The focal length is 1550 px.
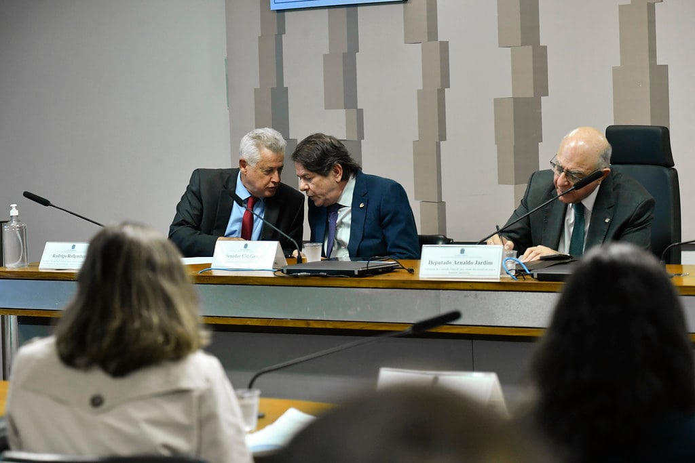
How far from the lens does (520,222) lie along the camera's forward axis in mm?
6691

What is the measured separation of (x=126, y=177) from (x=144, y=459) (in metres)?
7.98

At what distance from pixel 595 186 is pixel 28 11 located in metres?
5.03

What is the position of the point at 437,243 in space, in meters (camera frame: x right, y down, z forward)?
(0.42, 0.05, 7.27)

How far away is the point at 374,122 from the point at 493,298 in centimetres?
411

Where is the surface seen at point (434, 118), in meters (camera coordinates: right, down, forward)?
(0.48, -0.62, 8.48)

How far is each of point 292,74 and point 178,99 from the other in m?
0.91

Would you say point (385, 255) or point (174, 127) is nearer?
point (385, 255)

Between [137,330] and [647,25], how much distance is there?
19.4ft

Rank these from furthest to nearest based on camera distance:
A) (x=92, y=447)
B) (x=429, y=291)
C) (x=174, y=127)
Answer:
(x=174, y=127), (x=429, y=291), (x=92, y=447)

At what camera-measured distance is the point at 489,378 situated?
9.68 feet

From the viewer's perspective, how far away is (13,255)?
6.29m

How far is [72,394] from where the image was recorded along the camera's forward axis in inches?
96.0

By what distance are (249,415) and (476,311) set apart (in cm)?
182

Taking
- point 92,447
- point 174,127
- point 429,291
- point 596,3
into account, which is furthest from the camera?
point 174,127

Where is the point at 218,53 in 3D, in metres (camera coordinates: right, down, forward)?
(-0.78, -1.08, 9.37)

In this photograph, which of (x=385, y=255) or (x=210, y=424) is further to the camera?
(x=385, y=255)

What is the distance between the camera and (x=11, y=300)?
5832mm

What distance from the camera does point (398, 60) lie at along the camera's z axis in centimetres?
860

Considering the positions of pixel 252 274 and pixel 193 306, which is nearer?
pixel 193 306

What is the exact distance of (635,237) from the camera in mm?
5984

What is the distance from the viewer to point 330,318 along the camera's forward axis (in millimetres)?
5055

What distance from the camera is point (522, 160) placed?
8250 millimetres
